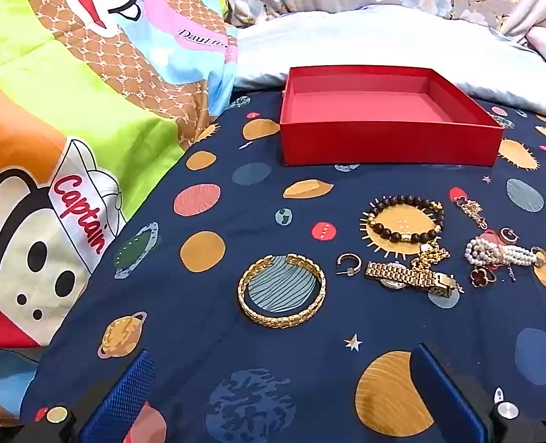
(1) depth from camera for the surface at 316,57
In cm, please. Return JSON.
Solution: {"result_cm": 53.9}
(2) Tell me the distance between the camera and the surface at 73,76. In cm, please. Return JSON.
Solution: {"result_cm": 28.1}
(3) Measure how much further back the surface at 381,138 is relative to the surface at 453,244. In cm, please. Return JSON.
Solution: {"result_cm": 6.6}
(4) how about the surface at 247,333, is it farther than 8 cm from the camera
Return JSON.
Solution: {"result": true}
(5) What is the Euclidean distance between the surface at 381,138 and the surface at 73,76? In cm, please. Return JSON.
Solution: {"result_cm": 35.0}
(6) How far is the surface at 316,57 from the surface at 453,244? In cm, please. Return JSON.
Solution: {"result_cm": 46.8}
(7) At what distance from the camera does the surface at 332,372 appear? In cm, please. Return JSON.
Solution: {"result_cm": 15.9}
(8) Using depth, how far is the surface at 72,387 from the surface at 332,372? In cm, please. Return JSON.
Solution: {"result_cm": 18.0}
